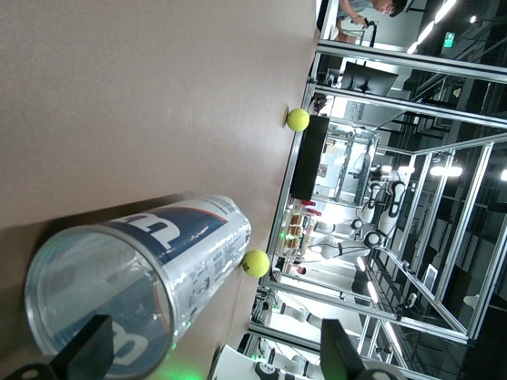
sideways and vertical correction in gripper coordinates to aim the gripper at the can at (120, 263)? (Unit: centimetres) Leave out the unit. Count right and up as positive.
(-5.9, 2.4)
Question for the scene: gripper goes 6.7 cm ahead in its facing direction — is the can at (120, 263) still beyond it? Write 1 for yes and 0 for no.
0
